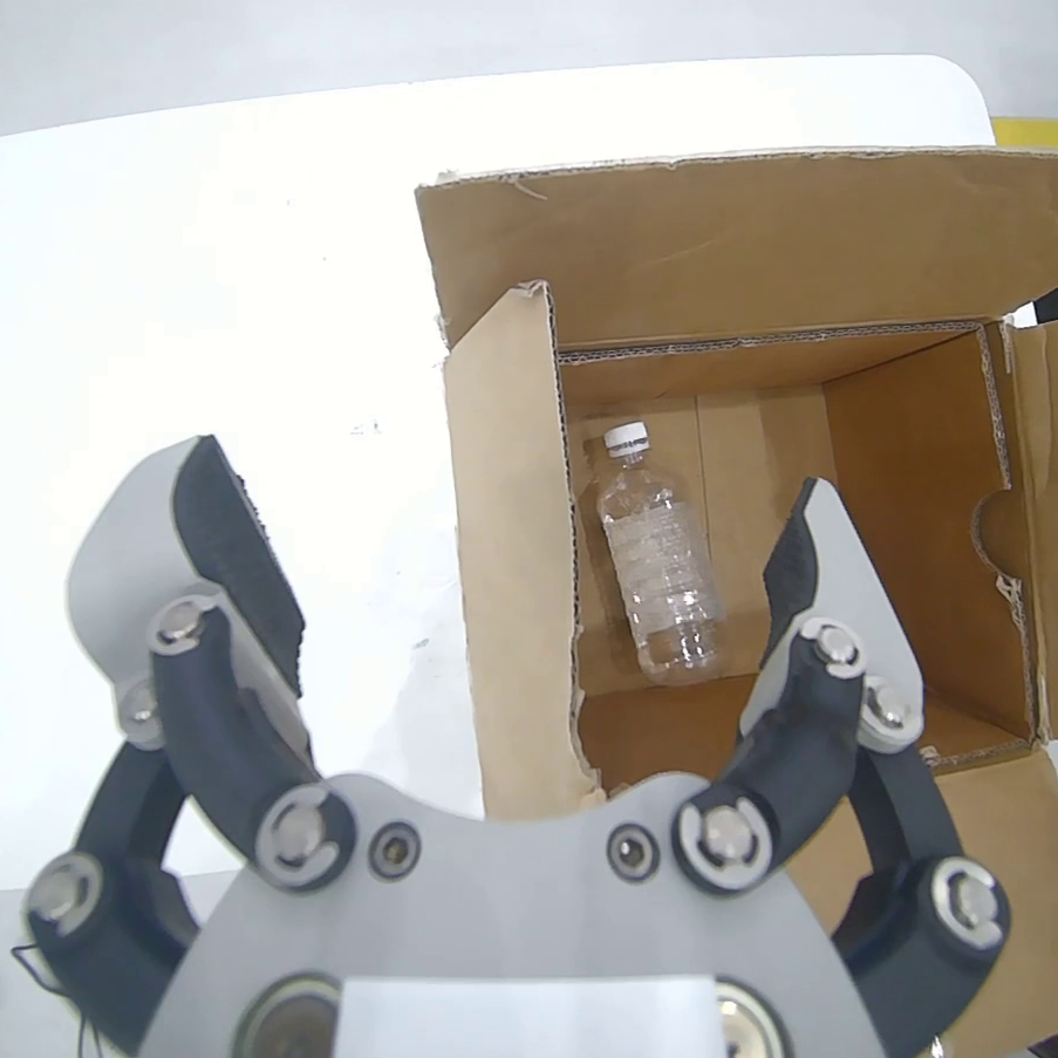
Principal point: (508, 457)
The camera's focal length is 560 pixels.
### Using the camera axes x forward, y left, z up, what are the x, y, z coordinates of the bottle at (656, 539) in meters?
(0.398, -0.099, -0.058)

